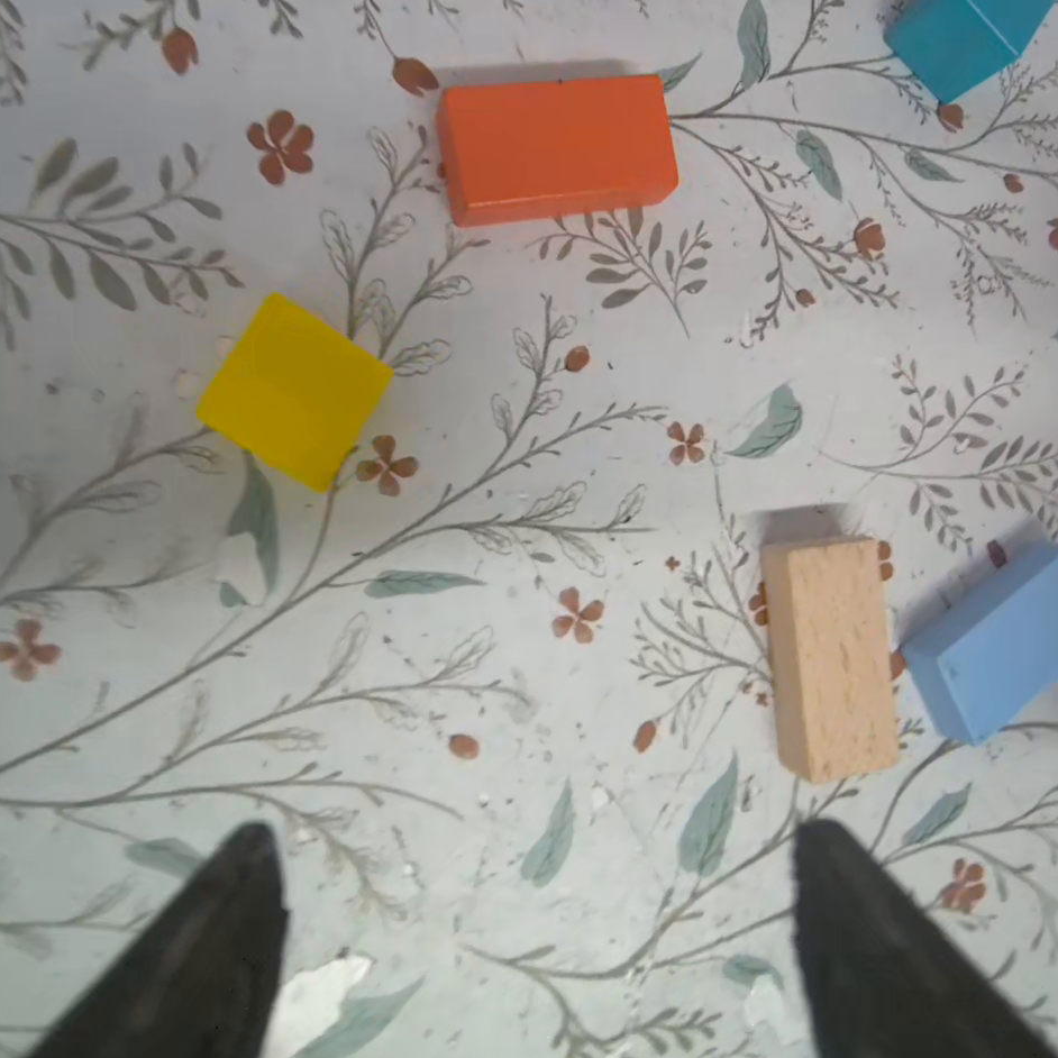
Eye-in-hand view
Moving the yellow cube at 294,391 over to the teal cube at 972,8 requires a horizontal shift in the frame to the right.
Vertical direction in the photo, the yellow cube at 294,391 to the orange brick at 556,145: up.
Carrying the orange brick at 556,145 to the yellow cube at 294,391 means a horizontal move to the left in the frame.
The yellow cube at 294,391 is the target; the vertical direction the teal cube at 972,8 needs to travel in the image is down.
